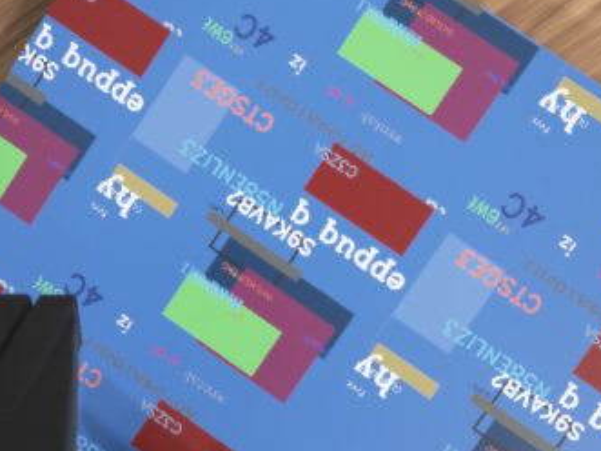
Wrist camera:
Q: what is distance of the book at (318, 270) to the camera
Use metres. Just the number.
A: 0.148
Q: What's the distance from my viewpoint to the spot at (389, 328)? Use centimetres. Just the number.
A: 14.8
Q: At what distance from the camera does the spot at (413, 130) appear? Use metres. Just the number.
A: 0.142
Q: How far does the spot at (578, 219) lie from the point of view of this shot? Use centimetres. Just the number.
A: 14.3
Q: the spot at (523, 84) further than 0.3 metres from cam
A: No.
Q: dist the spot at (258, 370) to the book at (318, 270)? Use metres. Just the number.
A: 0.027
